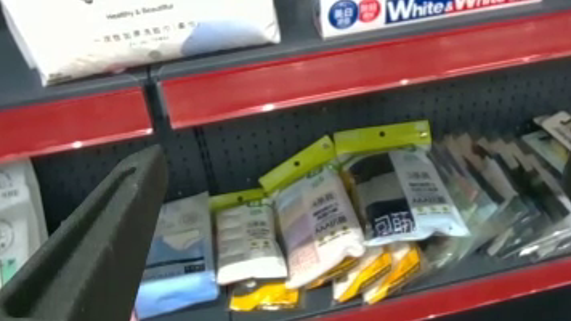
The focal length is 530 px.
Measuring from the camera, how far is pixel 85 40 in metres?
0.429

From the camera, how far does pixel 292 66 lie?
459 millimetres

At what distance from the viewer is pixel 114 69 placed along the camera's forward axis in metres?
0.460

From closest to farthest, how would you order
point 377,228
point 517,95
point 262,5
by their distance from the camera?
point 262,5
point 377,228
point 517,95

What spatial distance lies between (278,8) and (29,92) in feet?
0.771

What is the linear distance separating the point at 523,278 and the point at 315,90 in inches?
19.52

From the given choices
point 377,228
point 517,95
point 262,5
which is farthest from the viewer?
point 517,95

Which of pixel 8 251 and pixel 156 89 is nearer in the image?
pixel 156 89

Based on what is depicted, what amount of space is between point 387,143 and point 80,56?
1.763 feet

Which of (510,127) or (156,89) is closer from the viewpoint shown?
(156,89)

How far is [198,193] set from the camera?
0.913 metres

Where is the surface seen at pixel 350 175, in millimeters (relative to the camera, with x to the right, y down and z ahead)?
(98, 25, 824)

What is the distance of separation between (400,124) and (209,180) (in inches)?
13.09

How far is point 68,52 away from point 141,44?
0.057m

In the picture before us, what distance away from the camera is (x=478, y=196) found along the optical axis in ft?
2.679

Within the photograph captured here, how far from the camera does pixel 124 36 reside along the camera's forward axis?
1.418 ft

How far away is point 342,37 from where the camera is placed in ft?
1.533

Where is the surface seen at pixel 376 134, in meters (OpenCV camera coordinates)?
(0.146, -0.042, 0.866)

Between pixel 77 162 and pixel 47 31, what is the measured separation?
0.459 meters

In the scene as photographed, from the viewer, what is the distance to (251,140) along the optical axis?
878 millimetres

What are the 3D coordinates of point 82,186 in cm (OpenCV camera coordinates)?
(-32.3, 4.4, 85.8)

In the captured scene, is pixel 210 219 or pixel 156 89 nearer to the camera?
pixel 156 89

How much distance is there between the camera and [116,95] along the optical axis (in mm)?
451
